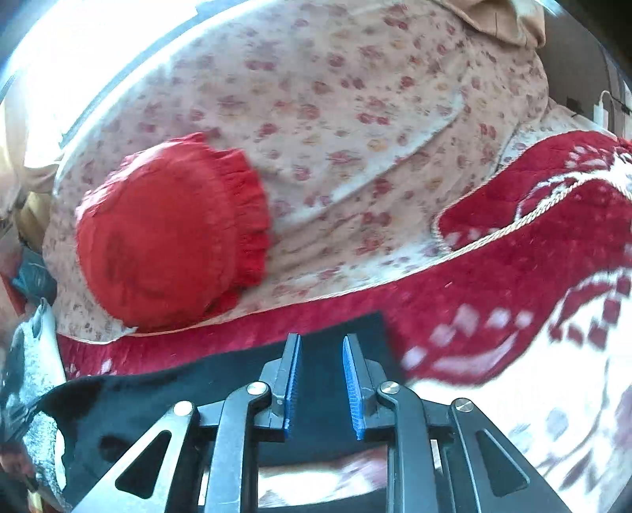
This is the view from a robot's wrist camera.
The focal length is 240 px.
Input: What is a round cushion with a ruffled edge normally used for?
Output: It is normally used for resting against comfortably or for decorating a bed or sofa.
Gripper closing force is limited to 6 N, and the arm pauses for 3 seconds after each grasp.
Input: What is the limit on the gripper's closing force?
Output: 6 N
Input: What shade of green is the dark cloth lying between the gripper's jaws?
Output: The cloth between the jaws isn't green; it looks black.
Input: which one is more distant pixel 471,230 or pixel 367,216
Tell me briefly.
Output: Pixel 367,216.
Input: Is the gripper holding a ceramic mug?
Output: No, it isn't.
